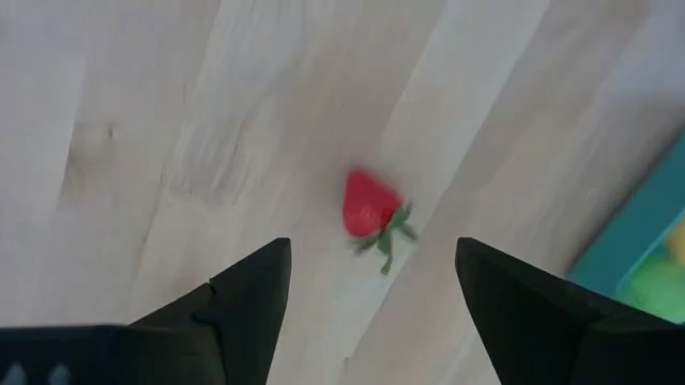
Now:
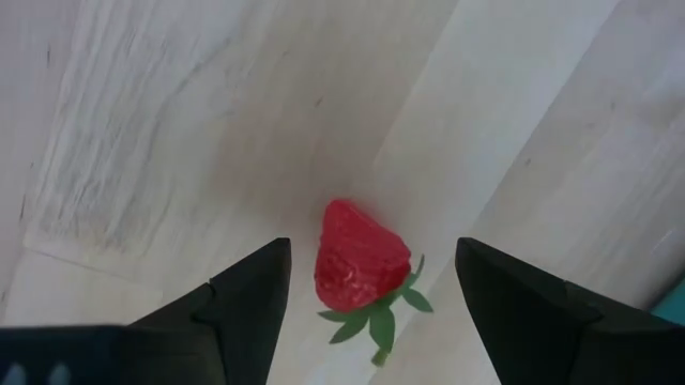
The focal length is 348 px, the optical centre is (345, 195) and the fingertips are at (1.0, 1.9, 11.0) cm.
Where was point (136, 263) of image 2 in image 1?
[227, 211]
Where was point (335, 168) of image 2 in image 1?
[355, 142]
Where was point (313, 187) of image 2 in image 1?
[341, 154]
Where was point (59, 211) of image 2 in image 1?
[182, 177]
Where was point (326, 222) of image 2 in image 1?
[348, 183]
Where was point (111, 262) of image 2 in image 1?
[212, 211]
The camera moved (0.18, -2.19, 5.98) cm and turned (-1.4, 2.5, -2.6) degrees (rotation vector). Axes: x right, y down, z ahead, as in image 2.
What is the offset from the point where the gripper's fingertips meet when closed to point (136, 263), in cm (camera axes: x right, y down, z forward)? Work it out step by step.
Same point in image 1: (227, 211)
Lens distortion: small
With the camera's turn undone = (227, 211) rotated by (1.4, -2.5, 2.6) degrees = (209, 197)
Disparity in x = 209 - 136 = 73 px
Pixels from centre = 209 - 345 = -136 px
Depth = (focal length * move right - pixels from centre * move ahead) / disparity = (348 * 0.18 - (-136) * 5.98) / 73 = (62.64 - (-813.28)) / 73 = 875.92 / 73 = 12.0 cm
Right of the camera = (x - centre x) * depth / focal length = (136 - 345) * 12.0 / 348 = -7.2 cm
Down from the camera = (y - centre y) * depth / focal length = (263 - 195) * 12.0 / 348 = 2.3 cm
From the fingertips = (right, down, depth) - fingertips = (-7.2, 2.3, 12.0) - (1.0, 1.9, 11.0) = (-8.2, 0.4, 1.0) cm
Between the fingers? no
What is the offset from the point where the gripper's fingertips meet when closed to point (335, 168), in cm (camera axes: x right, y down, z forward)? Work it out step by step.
Same point in image 1: (355, 142)
Lens distortion: small
With the camera's turn undone = (355, 142) rotated by (1.4, -2.5, 2.6) degrees = (342, 133)
Disparity in y = 133 - 168 = -35 px
Pixels from centre = 133 - 195 = -62 px
Depth = (focal length * move down - pixels from centre * move ahead) / disparity = (348 * (-2.19) - (-62) * 5.98) / (-35) = (-762.12 - (-370.76)) / (-35) = -391.36 / (-35) = 11.2 cm
Right of the camera = (x - centre x) * depth / focal length = (335 - 345) * 11.2 / 348 = -0.3 cm
Down from the camera = (y - centre y) * depth / focal length = (168 - 195) * 11.2 / 348 = -0.9 cm
From the fingertips = (right, down, depth) - fingertips = (-0.3, -0.9, 11.2) - (1.0, 1.9, 11.0) = (-1.3, -2.8, 0.2) cm
Between the fingers? no
